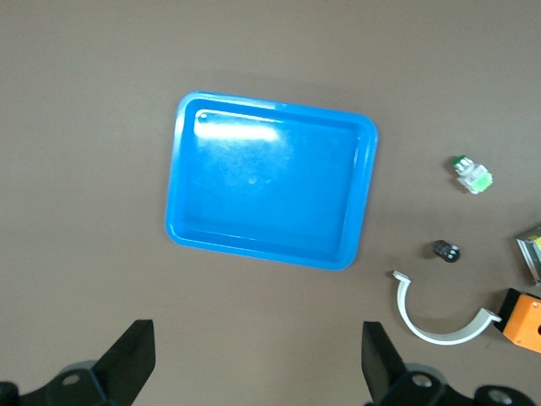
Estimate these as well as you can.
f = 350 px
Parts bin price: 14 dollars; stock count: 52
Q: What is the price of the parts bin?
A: 14 dollars
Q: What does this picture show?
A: It shows a gripper's view of a flat surface with an empty blue tray and a few small objects scattered to the right.
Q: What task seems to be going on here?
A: Possibly sorting small objects into a container
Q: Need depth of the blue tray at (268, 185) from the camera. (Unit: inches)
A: I'd say 24.4 in.
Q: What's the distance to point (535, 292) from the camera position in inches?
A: Point (535, 292) sits about 23.7 in away.
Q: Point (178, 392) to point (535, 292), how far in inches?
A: Approximately 27.0 in.
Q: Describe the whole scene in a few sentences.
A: A blue rectangular tray with rounded corners lies empty on a plain grey-brown surface. To its right are several small items, including a clear and green object, a small black piece, a white curved piece and an orange and black object at the edge. Two dark gripper fingers reach in from the bottom of the view.
